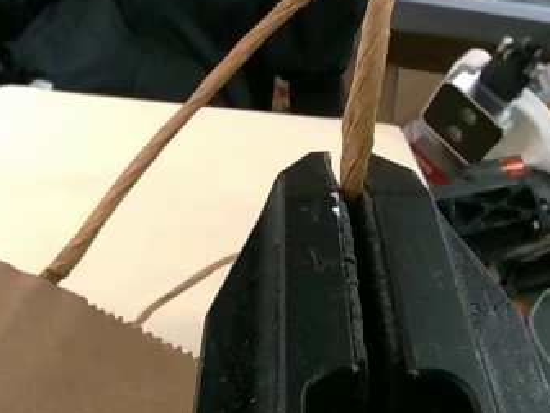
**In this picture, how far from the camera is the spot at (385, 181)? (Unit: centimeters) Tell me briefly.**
It's roughly 8.1 centimeters from the lens.

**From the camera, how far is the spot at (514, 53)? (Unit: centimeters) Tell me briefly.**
It's roughly 29.8 centimeters from the lens.

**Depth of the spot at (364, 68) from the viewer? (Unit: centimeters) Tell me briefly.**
I'd say 8.4 centimeters.

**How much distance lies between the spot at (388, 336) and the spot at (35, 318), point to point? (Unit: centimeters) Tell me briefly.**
Straight line: 11.3 centimeters.

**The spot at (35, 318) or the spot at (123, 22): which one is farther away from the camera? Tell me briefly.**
Looks like the spot at (123, 22).

